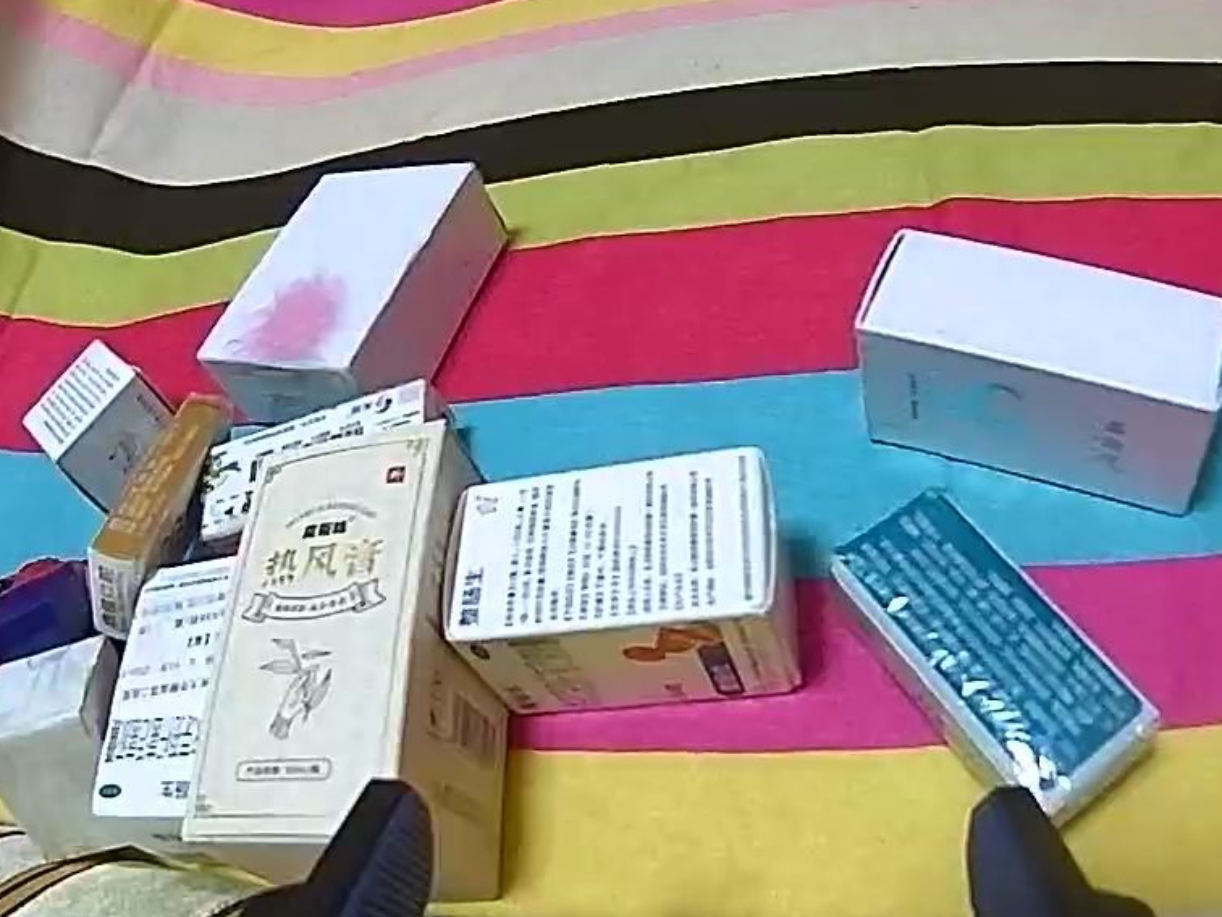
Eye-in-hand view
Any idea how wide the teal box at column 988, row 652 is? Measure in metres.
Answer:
0.032 metres
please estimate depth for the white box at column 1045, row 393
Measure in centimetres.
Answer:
20.5 centimetres
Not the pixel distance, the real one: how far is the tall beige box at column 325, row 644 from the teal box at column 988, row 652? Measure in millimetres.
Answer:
130 millimetres
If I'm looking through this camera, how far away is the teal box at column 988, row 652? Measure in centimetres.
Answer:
18.4 centimetres
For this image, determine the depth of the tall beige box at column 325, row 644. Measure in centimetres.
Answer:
18.8 centimetres
